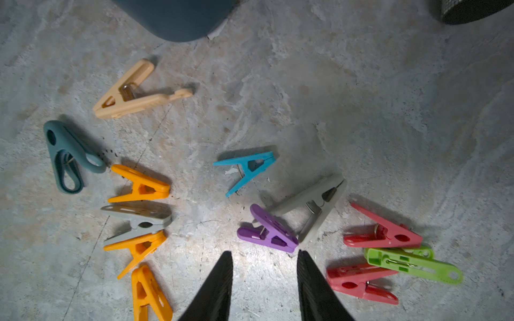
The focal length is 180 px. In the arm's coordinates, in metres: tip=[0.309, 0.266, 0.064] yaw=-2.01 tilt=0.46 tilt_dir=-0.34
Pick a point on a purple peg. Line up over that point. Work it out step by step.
Purple peg: pixel (270, 235)
Spot straight below the gripper: (262, 229)
Offset right in the image: about 0.006 m
Offset up in the image: about -0.005 m
Image right, in the arm's axes = (cos(yaw), sin(yaw)) = (cos(-2.01), sin(-2.01)) = (-0.425, -0.905)
Image up, in the arm's axes = (-sin(yaw), cos(yaw)) = (0.905, -0.425)
Move = offset right * image right + offset up * image up = 0.006 * (-0.425, -0.905) + (-0.005) * (0.905, -0.425) = (-0.007, -0.003) m
New position = tip + move = (0.309, 0.266) + (-0.007, -0.003) = (0.302, 0.263) m
Distance to move = sqrt((-0.007)^2 + (-0.003)^2) = 0.008 m
Already lined up (within 0.02 m)? 0.008 < 0.02, so yes
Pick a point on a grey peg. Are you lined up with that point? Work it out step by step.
Grey peg: pixel (147, 222)
Spot straight below the gripper: (262, 229)
Offset right in the image: about -0.095 m
Offset up in the image: about 0.001 m
Image right, in the arm's axes = (cos(yaw), sin(yaw)) = (cos(-2.01), sin(-2.01)) = (-0.425, -0.905)
Image up, in the arm's axes = (-sin(yaw), cos(yaw)) = (0.905, -0.425)
Move = offset right * image right + offset up * image up = -0.095 * (-0.425, -0.905) + 0.001 * (0.905, -0.425) = (0.041, 0.086) m
New position = tip + move = (0.309, 0.266) + (0.041, 0.086) = (0.350, 0.352) m
Distance to move = sqrt(0.041^2 + 0.086^2) = 0.095 m
Lined up (within 0.02 m)? 0.095 >= 0.02, so no
